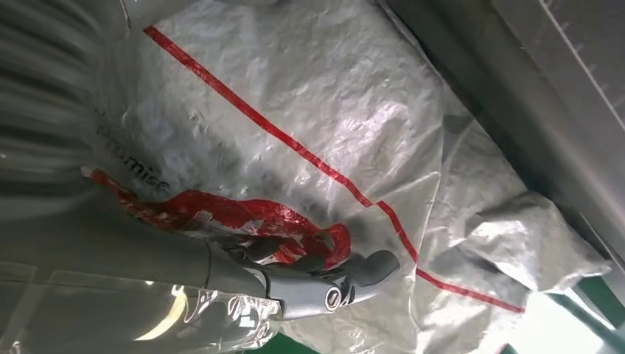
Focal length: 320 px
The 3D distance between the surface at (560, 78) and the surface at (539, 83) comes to 7 millimetres.
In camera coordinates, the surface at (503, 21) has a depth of 114 millimetres.
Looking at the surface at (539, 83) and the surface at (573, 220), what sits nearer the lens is the surface at (539, 83).
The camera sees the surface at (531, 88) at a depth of 128 millimetres.
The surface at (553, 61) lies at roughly 118 millimetres from the camera.
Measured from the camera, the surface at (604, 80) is 122 millimetres away.
